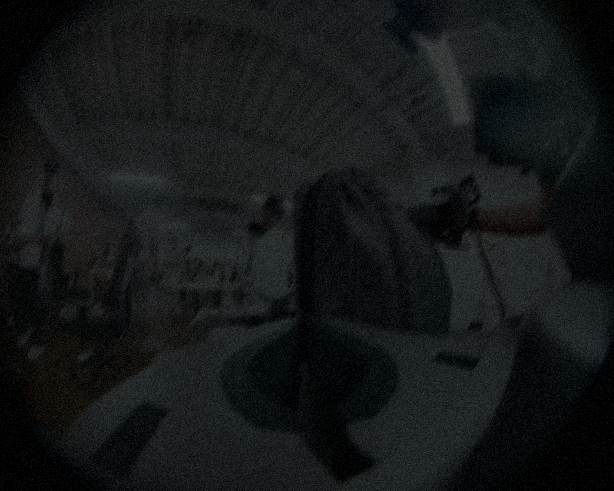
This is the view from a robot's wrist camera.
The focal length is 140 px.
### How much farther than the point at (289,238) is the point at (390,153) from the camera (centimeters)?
108 centimeters

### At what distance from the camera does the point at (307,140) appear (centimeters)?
207 centimeters

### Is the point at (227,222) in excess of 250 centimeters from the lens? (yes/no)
Yes

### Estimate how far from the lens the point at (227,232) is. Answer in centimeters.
470 centimeters

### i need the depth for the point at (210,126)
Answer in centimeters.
154 centimeters

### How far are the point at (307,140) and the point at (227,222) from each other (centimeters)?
380 centimeters

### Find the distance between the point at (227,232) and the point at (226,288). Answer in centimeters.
337 centimeters

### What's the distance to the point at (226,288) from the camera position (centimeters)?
188 centimeters

